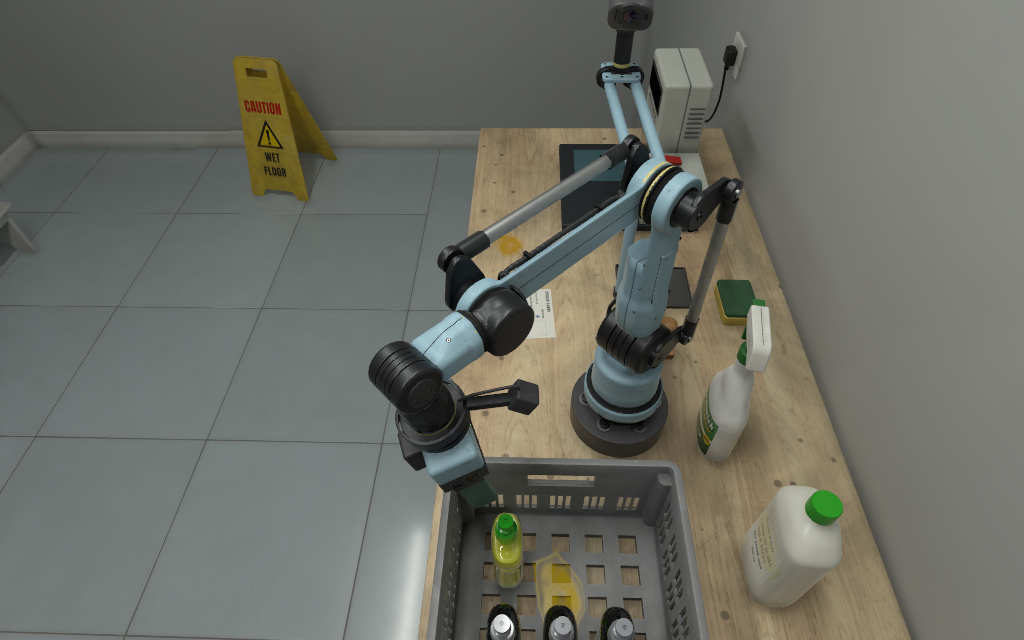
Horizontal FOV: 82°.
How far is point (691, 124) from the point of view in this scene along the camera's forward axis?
1.249 metres

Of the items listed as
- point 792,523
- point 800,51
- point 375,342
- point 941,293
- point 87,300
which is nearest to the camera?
point 792,523

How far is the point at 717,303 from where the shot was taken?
1152 mm

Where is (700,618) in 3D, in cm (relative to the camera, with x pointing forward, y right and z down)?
(63.4, 20.3, 32.2)

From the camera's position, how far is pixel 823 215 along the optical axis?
3.360ft

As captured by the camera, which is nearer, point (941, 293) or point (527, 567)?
point (941, 293)

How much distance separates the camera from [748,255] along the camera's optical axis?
1249 mm

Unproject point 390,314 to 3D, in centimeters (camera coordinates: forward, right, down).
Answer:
(236.4, -48.8, -2.2)

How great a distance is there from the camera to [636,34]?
104.80 inches

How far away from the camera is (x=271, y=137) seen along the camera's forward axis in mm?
2701

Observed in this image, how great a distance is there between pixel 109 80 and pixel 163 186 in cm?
57.0

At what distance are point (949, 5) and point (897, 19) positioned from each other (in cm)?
10.9

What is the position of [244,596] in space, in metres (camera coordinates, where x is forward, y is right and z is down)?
(1.672, -0.760, 0.786)

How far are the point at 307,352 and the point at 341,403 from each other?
0.290 m

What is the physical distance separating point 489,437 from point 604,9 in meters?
2.285

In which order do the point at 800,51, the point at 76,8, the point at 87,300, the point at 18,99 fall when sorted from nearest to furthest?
the point at 800,51 → the point at 87,300 → the point at 76,8 → the point at 18,99

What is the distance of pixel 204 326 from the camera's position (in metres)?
2.341

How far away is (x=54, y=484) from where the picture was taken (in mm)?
1909

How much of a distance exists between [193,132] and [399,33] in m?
1.279

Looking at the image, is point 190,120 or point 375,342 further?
point 190,120

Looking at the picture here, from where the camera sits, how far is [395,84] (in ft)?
9.445

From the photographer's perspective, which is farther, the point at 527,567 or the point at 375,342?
the point at 375,342

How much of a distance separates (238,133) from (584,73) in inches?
71.72
